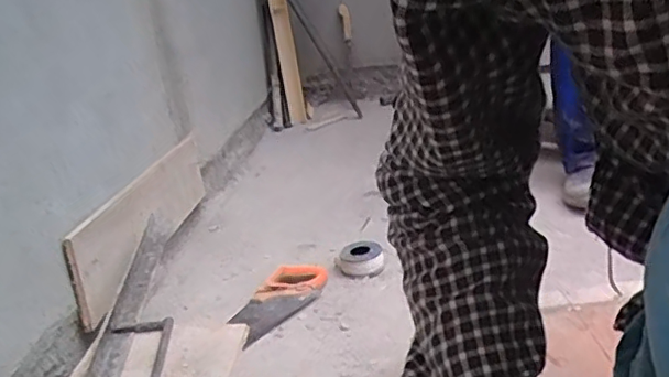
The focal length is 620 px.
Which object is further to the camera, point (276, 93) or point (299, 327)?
point (276, 93)

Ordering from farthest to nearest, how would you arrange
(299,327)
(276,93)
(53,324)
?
(276,93)
(299,327)
(53,324)

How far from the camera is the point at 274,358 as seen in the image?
972 mm

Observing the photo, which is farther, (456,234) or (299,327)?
(299,327)

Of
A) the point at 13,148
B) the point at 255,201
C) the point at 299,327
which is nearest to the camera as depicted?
the point at 13,148

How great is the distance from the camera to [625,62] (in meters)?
0.237

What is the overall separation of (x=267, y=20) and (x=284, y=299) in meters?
1.821

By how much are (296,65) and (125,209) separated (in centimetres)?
184.4

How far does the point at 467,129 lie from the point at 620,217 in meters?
0.140

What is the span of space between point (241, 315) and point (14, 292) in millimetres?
414

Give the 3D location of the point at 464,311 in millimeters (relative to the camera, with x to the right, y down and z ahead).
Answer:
(76, 71, 359)

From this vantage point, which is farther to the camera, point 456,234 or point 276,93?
point 276,93

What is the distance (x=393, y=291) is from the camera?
3.737 ft

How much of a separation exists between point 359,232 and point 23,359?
0.836 m

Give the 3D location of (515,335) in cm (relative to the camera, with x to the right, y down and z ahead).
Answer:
(10.4, 8.4, 35.5)

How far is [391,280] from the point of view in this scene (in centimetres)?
118.1

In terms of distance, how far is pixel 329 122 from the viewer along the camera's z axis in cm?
258.2

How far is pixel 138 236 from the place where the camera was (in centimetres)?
101.1

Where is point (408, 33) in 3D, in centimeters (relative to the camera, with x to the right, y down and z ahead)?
(3.2, -6.7, 26.7)

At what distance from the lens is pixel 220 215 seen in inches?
62.06

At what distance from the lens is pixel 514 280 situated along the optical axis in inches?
14.48

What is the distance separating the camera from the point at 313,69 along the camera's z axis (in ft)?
9.290

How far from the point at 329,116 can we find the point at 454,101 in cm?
235.8
